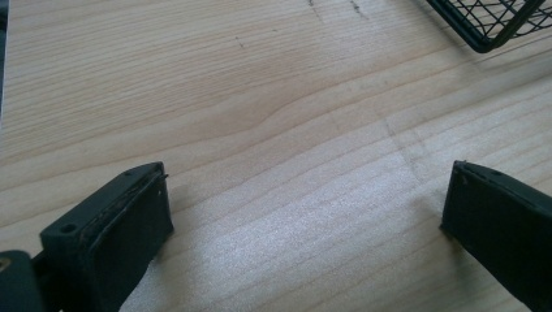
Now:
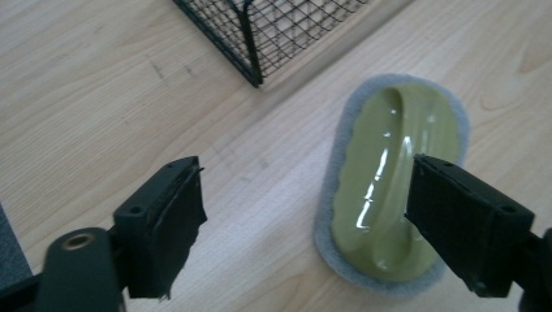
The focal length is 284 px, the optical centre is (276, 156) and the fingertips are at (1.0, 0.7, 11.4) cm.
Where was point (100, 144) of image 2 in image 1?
[191, 64]
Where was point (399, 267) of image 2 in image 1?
out of view
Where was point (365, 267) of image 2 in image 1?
out of view
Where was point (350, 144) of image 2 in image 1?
out of view
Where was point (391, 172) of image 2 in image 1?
out of view
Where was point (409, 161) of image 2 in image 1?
out of view
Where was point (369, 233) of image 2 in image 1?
out of view
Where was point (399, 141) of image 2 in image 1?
out of view
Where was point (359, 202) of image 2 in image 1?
out of view
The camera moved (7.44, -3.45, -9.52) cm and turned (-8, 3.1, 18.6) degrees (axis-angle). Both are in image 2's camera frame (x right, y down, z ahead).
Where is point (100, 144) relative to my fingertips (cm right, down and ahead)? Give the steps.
Match in image 1: (191, 64)
Lens distortion: small
Corrected for the turn = (191, 64) rotated by (8, -3.1, -18.6) degrees = (136, 54)
Disparity in y = 54 - 144 = -90 px
Pixels from centre = 54 - 156 = -102 px
Depth = (focal length · move down - pixels from centre · move ahead) / disparity = (284 · (-3.45) - (-102) · (-9.52)) / (-90) = (-979.8 - 971.04) / (-90) = -1950.84 / (-90) = 21.7 cm
Right of the camera = (x - centre x) · depth / focal length = (100 - 276) · 21.7 / 284 = -13.4 cm
Down from the camera = (y - centre y) · depth / focal length = (144 - 156) · 21.7 / 284 = -0.9 cm
Offset = (right, down, depth) - fingertips = (-13.4, -0.9, 21.7) - (1.0, 0.7, 11.4) = (-14.4, -1.6, 10.3) cm
Between the fingers? no
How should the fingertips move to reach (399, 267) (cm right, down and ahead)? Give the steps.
Match in image 1: out of view, so can't triangulate
Depth ≈ 14.0 cm
Right of the camera = (x - centre x) · depth / focal length = (399 - 276) · 14.0 / 284 = 6.1 cm
Down from the camera = (y - centre y) · depth / focal length = (267 - 156) · 14.0 / 284 = 5.5 cm
Offset = (right, down, depth) - fingertips = (6.1, 5.5, 14.0) - (1.0, 0.7, 11.4) = (5.1, 4.8, 2.6) cm
Between the fingers? no
